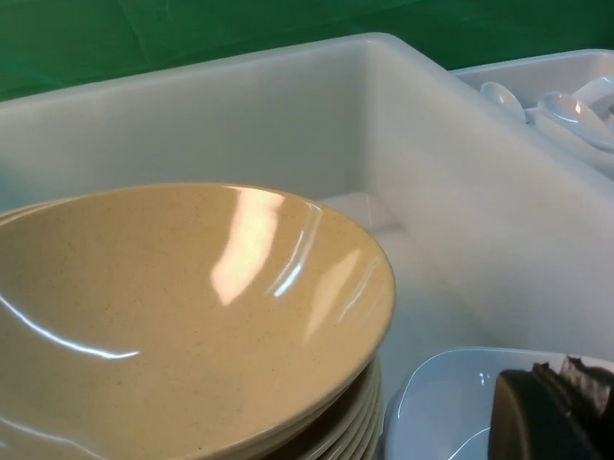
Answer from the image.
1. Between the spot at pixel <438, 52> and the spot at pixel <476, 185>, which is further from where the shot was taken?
the spot at pixel <438, 52>
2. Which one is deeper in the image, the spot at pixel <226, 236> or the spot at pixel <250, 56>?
the spot at pixel <250, 56>
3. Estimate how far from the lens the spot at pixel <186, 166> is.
around 60.3cm
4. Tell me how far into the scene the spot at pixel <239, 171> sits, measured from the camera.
around 62.0cm
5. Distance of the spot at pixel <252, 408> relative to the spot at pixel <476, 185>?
around 22.8cm
